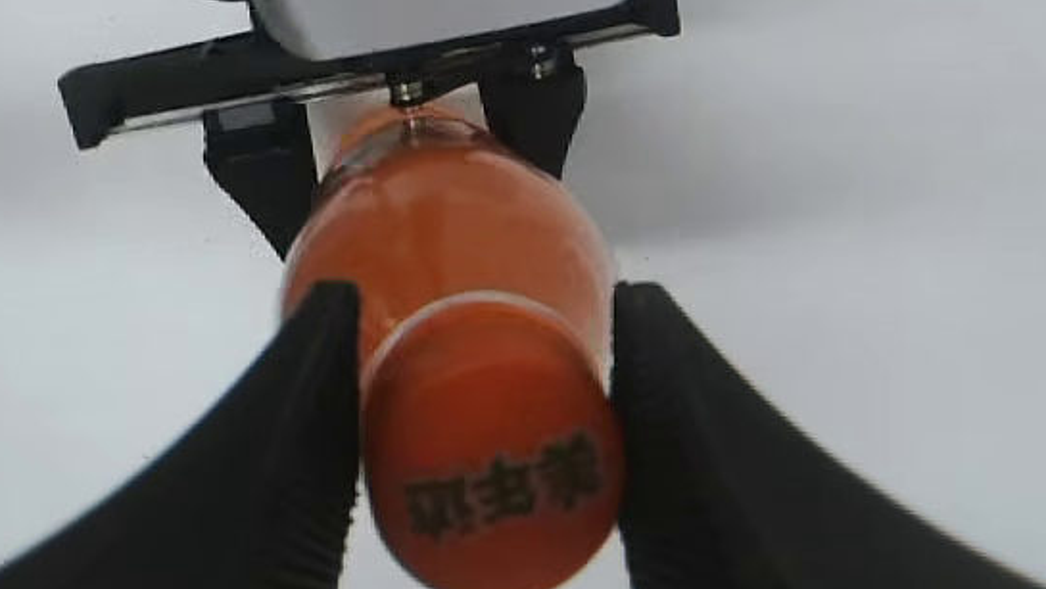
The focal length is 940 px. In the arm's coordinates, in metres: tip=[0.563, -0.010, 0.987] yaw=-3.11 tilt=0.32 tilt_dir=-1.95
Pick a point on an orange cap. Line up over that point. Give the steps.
Orange cap: pixel (494, 474)
Going straight down, the gripper lands at: (490, 359)
Gap right in the image ≈ -0.002 m
Gap up in the image ≈ -0.006 m
Image right, in the arm's axes = (cos(yaw), sin(yaw)) = (cos(-3.11), sin(-3.11)) = (-1.000, -0.032)
Image up, in the arm's axes = (-sin(yaw), cos(yaw)) = (0.032, -1.000)
Move = gap right × image right + gap up × image up = -0.002 × (-1.000, -0.032) + (-0.006) × (0.032, -1.000) = (0.002, 0.006) m
Target = tip + move = (0.563, -0.010) + (0.002, 0.006) = (0.565, -0.004) m
Distance to move = √(0.002² + 0.006²) = 0.006 m
Lined up to begin with (within 0.02 m)? 0.006 < 0.02, so yes
